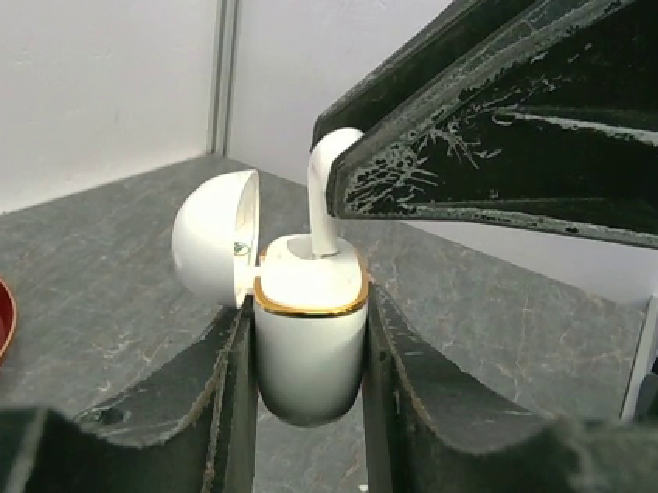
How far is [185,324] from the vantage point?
597 mm

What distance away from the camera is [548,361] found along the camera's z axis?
2.076ft

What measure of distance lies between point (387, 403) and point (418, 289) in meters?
0.641

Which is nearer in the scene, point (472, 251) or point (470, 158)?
point (470, 158)

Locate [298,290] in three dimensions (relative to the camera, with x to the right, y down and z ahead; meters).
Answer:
(-0.006, 0.009, 0.125)

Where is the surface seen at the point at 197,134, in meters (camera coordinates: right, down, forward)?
(-0.226, -0.194, 1.041)

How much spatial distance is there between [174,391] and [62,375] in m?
0.473

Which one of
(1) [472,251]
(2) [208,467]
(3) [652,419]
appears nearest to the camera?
(2) [208,467]

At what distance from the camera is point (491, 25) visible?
5.15 inches

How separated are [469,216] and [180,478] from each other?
0.091m

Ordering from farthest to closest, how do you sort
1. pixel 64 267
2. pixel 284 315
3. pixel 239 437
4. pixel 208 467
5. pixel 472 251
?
1. pixel 472 251
2. pixel 64 267
3. pixel 284 315
4. pixel 239 437
5. pixel 208 467

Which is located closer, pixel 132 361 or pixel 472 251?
pixel 132 361

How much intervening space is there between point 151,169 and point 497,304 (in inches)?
22.64

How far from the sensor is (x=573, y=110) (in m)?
0.123

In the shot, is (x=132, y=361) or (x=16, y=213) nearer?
(x=132, y=361)

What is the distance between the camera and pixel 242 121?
3.429 ft

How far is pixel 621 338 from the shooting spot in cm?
69.3

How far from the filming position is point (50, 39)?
2.437ft

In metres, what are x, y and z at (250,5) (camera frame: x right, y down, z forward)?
(-0.126, -0.389, 0.964)

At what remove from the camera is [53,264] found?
0.656 m

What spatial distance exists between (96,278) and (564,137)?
0.600m

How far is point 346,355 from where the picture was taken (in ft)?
0.416
